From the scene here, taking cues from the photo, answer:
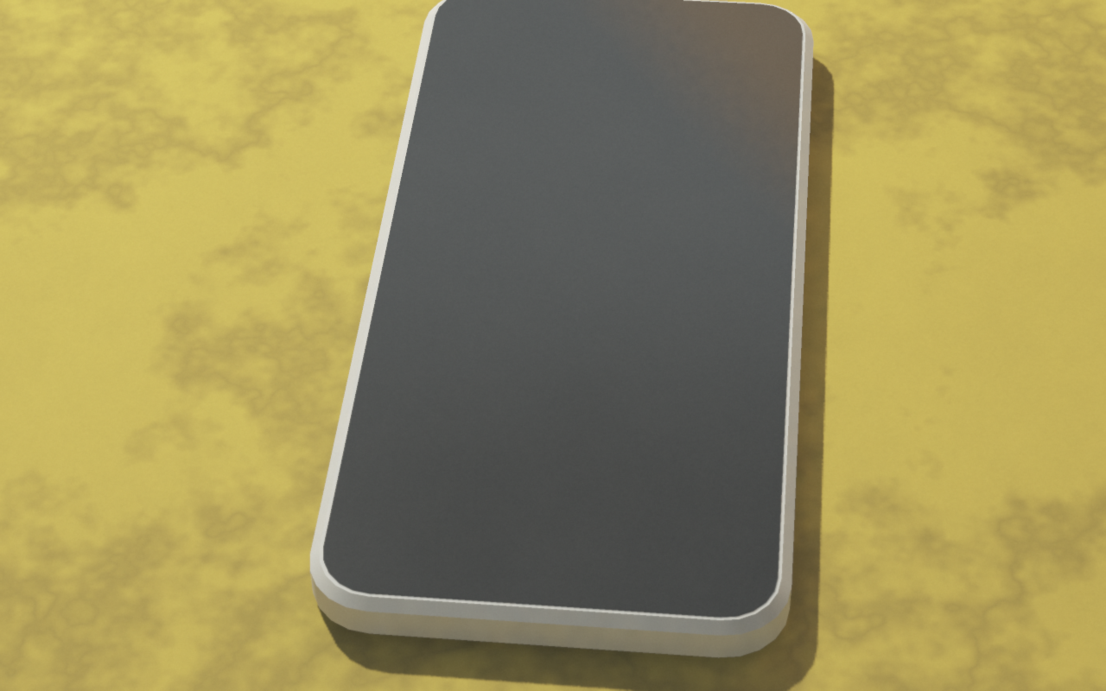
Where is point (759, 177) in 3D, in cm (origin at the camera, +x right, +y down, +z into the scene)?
(3.4, -2.8, 41.3)

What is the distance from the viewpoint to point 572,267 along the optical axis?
39.9 centimetres

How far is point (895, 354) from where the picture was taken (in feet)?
1.298

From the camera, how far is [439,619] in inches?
13.87

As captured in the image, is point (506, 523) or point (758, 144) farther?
point (758, 144)

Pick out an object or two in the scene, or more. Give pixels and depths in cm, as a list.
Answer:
- phone [581,335]: 38.8 cm

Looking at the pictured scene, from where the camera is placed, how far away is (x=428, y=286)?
15.59 inches

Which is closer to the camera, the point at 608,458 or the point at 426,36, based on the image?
the point at 608,458

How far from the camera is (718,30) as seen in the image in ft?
1.445

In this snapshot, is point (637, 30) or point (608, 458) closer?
point (608, 458)

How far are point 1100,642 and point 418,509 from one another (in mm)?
99

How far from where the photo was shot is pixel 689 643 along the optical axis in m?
0.351

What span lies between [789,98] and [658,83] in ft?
0.074

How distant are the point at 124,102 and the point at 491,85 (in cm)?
6.6

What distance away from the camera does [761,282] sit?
0.396 meters

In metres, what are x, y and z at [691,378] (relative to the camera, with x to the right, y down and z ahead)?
(0.021, 0.005, 0.381)

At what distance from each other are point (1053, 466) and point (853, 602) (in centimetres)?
4.1

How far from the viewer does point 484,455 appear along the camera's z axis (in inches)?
14.59
